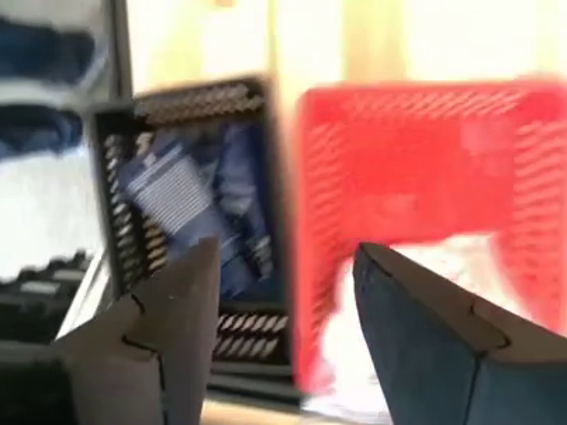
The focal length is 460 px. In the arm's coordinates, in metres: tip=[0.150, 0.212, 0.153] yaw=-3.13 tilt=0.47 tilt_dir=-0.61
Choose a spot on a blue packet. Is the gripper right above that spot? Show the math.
Blue packet: pixel (238, 189)
Where the gripper would land: (371, 186)
Gap right in the picture ≈ -0.073 m
Gap up in the picture ≈ -0.002 m
Picture right, in the arm's axes = (cos(yaw), sin(yaw)) = (cos(-3.13), sin(-3.13)) = (-1.000, -0.012)
Picture up, in the arm's axes = (-sin(yaw), cos(yaw)) = (0.012, -1.000)
Move = gap right * picture right + gap up * picture up = -0.073 * (-1.000, -0.012) + (-0.002) * (0.012, -1.000) = (0.073, 0.003) m
Target = tip + move = (0.150, 0.212) + (0.073, 0.003) = (0.223, 0.215) m
Distance to move = sqrt(0.073^2 + 0.003^2) = 0.073 m
Lined up (within 0.02 m)? 0.073 >= 0.02, so no
